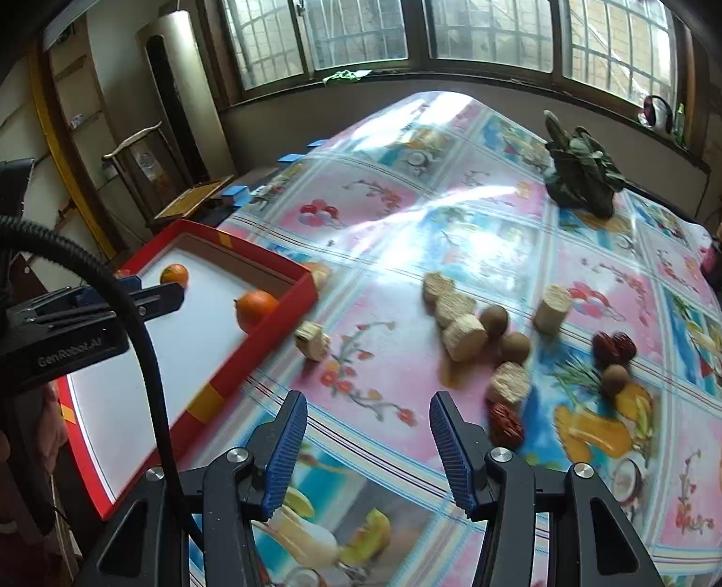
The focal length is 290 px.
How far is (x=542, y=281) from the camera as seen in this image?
0.735ft

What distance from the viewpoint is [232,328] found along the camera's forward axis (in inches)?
8.99

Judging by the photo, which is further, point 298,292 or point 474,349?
point 298,292

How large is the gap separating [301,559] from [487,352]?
0.179m

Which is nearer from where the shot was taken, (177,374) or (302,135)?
(177,374)

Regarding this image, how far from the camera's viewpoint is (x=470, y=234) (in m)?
0.281

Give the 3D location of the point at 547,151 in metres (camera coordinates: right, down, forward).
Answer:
(0.331, -0.268, 0.403)

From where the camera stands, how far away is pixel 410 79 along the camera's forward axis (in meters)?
1.019

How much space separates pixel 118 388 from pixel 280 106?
1696mm

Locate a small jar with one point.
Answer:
(719,261)

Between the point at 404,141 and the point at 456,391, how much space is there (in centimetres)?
35.3

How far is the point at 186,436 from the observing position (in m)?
0.156

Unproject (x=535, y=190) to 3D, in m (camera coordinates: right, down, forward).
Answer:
(0.246, -0.153, 0.344)

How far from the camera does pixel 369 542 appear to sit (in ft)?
0.370

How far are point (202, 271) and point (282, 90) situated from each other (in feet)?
5.551

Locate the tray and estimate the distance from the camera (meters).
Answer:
[263, 354], 0.207 meters

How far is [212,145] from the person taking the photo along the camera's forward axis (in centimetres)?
152.7

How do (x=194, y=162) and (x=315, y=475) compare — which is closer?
(x=315, y=475)

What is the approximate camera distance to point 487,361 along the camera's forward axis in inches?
7.15
